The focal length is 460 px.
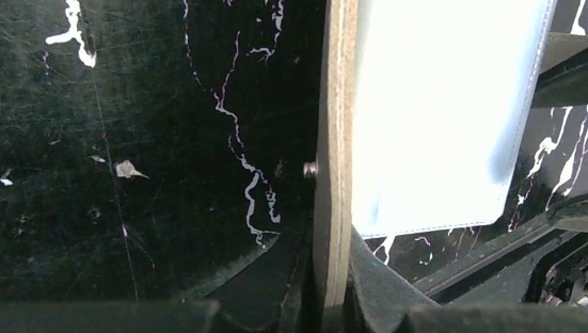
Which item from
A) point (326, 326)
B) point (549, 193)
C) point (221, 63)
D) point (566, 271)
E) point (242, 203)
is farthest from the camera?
point (566, 271)

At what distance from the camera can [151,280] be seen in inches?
5.32

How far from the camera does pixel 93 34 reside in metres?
0.101

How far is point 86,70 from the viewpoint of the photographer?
104 millimetres

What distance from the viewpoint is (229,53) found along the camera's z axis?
0.120 metres

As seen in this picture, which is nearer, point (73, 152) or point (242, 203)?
point (73, 152)

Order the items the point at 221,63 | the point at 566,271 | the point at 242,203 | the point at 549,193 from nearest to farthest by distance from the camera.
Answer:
1. the point at 221,63
2. the point at 242,203
3. the point at 549,193
4. the point at 566,271

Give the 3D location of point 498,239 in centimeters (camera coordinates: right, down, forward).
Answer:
(11.6, 4.1, 25.1)

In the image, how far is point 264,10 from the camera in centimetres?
12.0

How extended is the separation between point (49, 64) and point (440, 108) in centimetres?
9.8

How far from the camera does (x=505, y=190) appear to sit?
0.513 ft

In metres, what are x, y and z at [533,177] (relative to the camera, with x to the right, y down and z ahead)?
(0.131, 0.006, 0.243)

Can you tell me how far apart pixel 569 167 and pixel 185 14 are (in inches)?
9.73

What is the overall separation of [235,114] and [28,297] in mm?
68

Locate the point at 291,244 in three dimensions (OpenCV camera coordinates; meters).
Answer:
(0.000, 0.019, 0.114)

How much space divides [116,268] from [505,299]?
263 mm

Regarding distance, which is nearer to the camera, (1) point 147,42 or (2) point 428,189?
(1) point 147,42

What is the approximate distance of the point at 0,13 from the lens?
0.301 feet

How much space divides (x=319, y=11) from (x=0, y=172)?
87mm

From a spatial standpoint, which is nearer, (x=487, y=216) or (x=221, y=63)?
(x=221, y=63)

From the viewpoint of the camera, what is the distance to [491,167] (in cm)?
14.9

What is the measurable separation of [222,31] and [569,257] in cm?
30.5

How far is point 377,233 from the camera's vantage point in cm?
15.1
